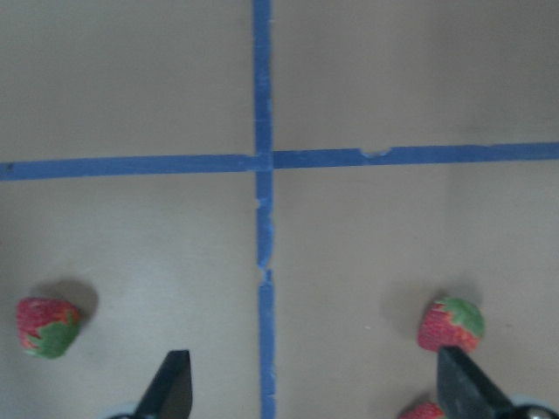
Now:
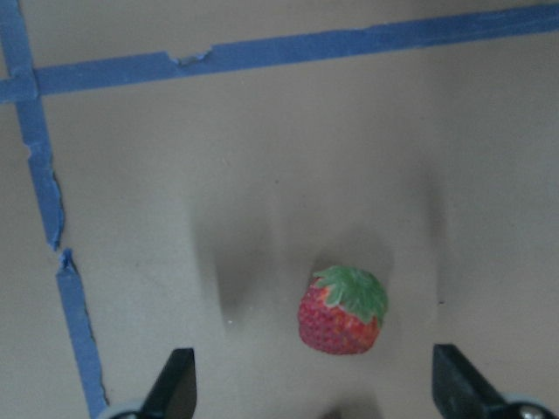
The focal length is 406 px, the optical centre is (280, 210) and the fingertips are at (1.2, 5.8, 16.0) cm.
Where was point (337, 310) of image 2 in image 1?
[458, 328]
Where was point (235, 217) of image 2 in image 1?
[384, 258]
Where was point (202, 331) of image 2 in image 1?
[347, 332]
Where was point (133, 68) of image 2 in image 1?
[337, 157]
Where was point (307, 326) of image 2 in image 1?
[433, 336]
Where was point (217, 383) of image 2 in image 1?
[348, 368]
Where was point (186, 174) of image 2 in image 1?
[359, 227]
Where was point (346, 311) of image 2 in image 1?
[464, 328]
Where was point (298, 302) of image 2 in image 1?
[418, 319]
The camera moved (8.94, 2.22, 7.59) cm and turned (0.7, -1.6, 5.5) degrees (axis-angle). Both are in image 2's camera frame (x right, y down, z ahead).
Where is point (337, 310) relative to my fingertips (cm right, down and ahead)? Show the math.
Same point in image 1: (458, 328)
Lens distortion: small
Without the rotation = (458, 328) rotated by (-0.7, 1.6, -5.5) degrees = (483, 317)
Disparity in x = 483 - 337 = 146 px
Pixels from centre = 483 - 280 = 203 px
Depth = (focal length * move right - pixels from centre * move ahead) / disparity = (406 * 8.94 - 203 * 7.59) / 146 = (3629.64 - 1540.77) / 146 = 2088.87 / 146 = 14.3 cm
Right of the camera = (x - centre x) * depth / focal length = (337 - 280) * 14.3 / 406 = 2.0 cm
Down from the camera = (y - centre y) * depth / focal length = (310 - 210) * 14.3 / 406 = 3.5 cm
Offset = (right, down, depth) - fingertips = (2.0, 3.5, 14.3) - (1.2, 5.8, 16.0) = (0.8, -2.3, -1.7) cm
Between the fingers? no
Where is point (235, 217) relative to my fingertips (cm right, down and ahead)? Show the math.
Same point in image 1: (384, 258)
Lens distortion: small
Without the rotation = (384, 258) rotated by (-0.7, 1.6, -5.5) degrees = (401, 253)
Disparity in x = 401 - 235 = 166 px
Pixels from centre = 401 - 280 = 121 px
Depth = (focal length * move right - pixels from centre * move ahead) / disparity = (406 * 8.94 - 121 * 7.59) / 166 = (3629.64 - 918.39) / 166 = 2711.25 / 166 = 16.3 cm
Right of the camera = (x - centre x) * depth / focal length = (235 - 280) * 16.3 / 406 = -1.8 cm
Down from the camera = (y - centre y) * depth / focal length = (217 - 210) * 16.3 / 406 = 0.3 cm
Offset = (right, down, depth) - fingertips = (-1.8, 0.3, 16.3) - (1.2, 5.8, 16.0) = (-3.0, -5.5, 0.3) cm
Between the fingers? no
